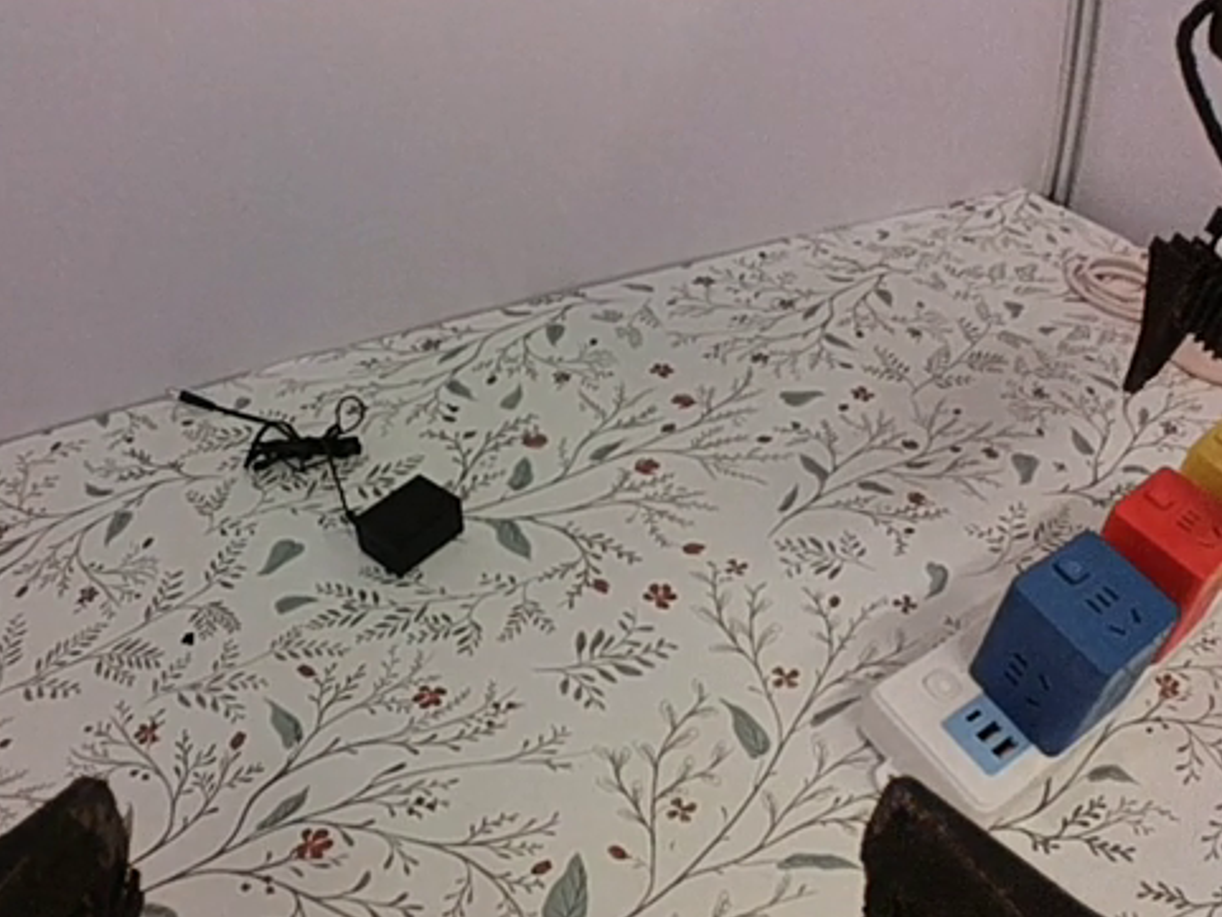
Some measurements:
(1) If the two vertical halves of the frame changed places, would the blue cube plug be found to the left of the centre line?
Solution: yes
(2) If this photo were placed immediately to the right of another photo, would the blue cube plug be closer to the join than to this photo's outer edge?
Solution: no
